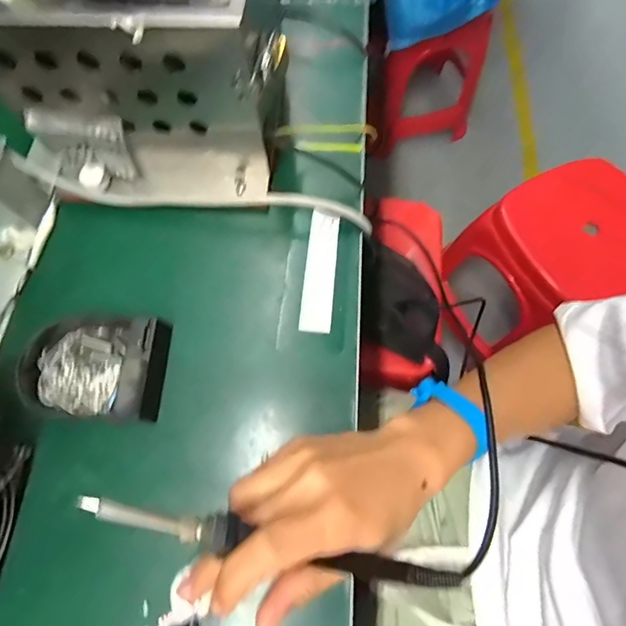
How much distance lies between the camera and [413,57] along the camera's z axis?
998mm

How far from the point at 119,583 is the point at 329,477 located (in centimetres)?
17.3

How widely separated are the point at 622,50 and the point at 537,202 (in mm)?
1396

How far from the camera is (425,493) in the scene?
11.10 inches

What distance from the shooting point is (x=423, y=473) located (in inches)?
11.21

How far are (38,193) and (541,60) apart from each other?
2143 mm

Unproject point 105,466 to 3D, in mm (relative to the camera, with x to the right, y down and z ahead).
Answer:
(-152, 110, 312)

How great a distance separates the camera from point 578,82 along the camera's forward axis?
1.680 meters

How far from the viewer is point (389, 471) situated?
0.273m

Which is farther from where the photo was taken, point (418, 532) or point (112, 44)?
point (418, 532)

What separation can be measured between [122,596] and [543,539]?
359 millimetres

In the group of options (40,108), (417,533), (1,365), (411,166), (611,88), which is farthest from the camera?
(611,88)

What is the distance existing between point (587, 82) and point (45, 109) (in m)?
2.088

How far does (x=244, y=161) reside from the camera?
1.219 feet

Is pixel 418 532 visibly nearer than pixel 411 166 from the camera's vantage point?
Yes

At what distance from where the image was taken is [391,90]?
105.6cm

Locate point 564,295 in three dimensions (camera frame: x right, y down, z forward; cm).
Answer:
(41.4, -3.2, 68.8)

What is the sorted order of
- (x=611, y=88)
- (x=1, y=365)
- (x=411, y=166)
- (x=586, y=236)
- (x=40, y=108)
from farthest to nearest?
(x=611, y=88) > (x=411, y=166) > (x=586, y=236) > (x=1, y=365) > (x=40, y=108)

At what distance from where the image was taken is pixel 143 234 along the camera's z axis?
39.2cm

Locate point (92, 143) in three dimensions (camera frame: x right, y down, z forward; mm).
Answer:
(-188, -145, 333)

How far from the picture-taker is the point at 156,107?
0.973 ft

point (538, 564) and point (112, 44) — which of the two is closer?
point (112, 44)

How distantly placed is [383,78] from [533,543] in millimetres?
1038
